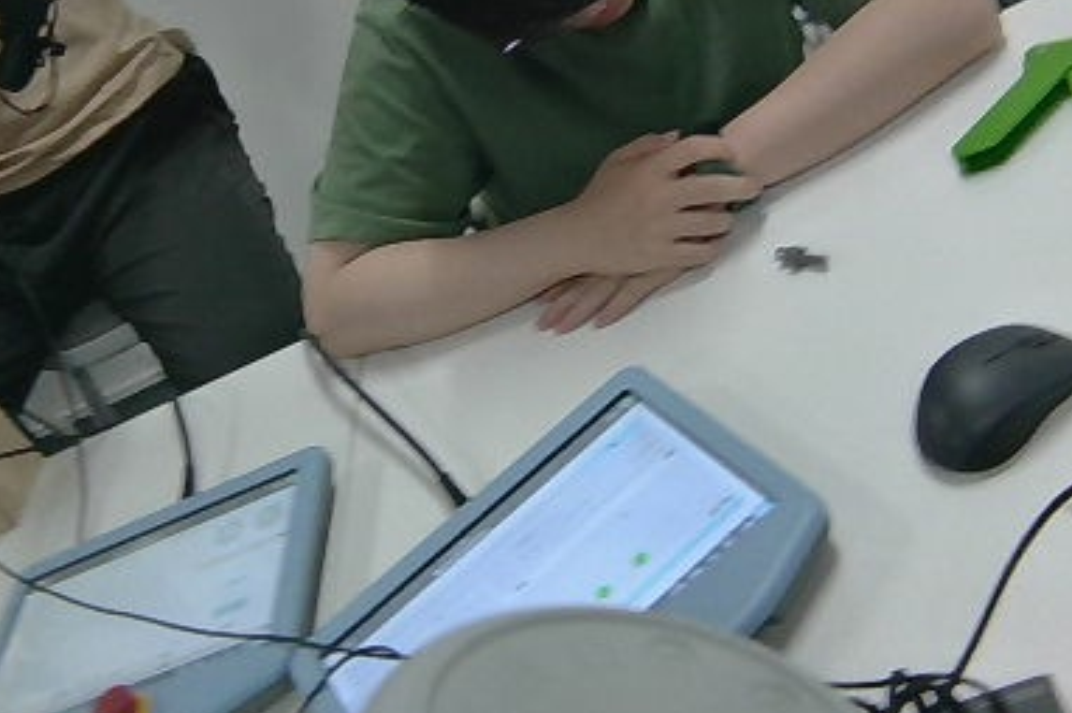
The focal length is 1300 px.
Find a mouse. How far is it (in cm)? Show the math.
Position in the image: (992, 388)
Endpoints: (926, 457), (1051, 332)
Size in pixels = √((1051 - 926)² + (457 - 332)²) = 177 px
Physical size ≈ 10.1 cm
Distance from the camera = focal length × physical size / size in pixels = 1300 × 10.1 / 177 = 74.2 cm
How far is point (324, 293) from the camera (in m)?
1.107
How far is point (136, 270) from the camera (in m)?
1.435
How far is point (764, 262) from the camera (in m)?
0.956
